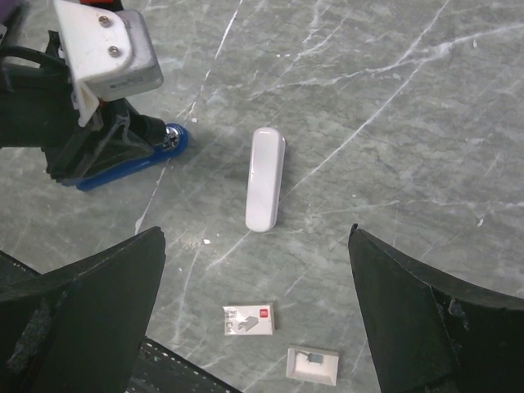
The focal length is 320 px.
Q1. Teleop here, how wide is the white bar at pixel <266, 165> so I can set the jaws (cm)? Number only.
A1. 3

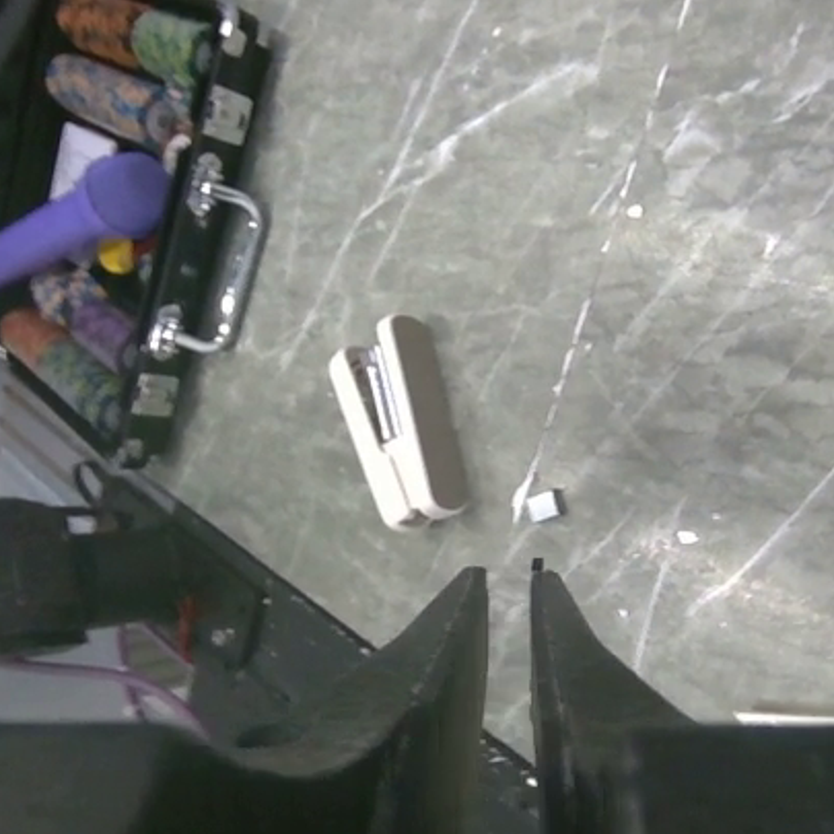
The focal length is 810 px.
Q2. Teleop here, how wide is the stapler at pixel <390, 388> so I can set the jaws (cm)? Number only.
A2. 5

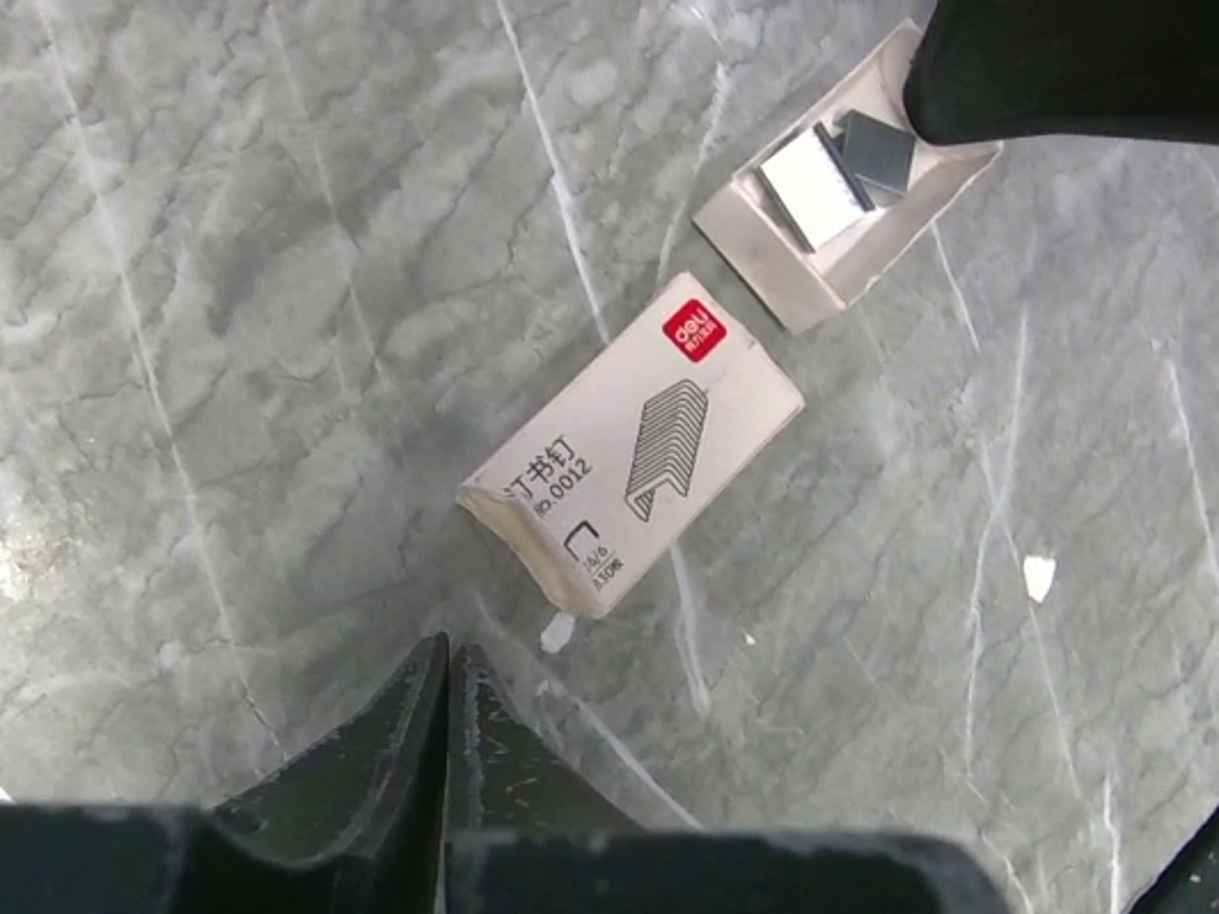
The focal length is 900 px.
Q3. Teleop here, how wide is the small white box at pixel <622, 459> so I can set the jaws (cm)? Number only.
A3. 3

